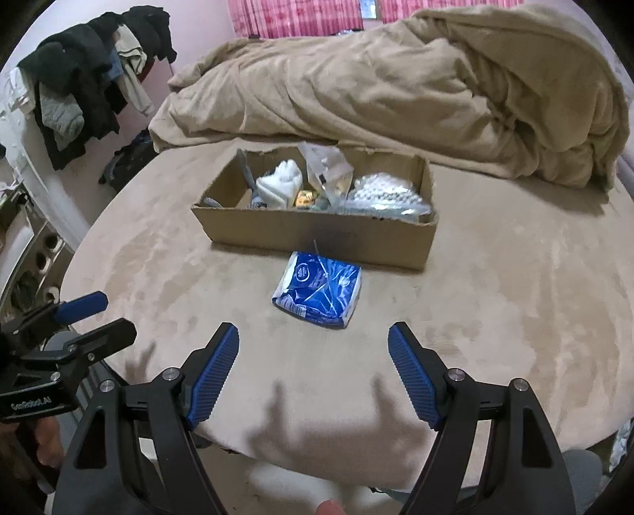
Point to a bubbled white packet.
(382,190)

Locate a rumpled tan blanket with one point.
(396,87)

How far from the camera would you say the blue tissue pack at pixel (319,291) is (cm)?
approx. 21.1 centimetres

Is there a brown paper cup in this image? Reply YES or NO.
NO

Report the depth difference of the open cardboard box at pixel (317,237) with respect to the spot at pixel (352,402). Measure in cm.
approx. 5.4 centimetres

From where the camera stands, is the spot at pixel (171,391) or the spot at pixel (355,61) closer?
the spot at pixel (171,391)

